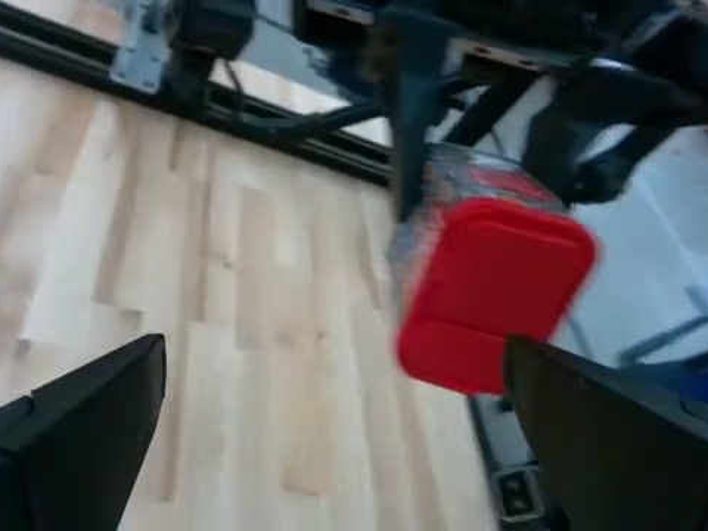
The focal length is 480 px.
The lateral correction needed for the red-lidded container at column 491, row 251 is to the right.
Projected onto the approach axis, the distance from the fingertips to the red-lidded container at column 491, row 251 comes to 3.5cm.
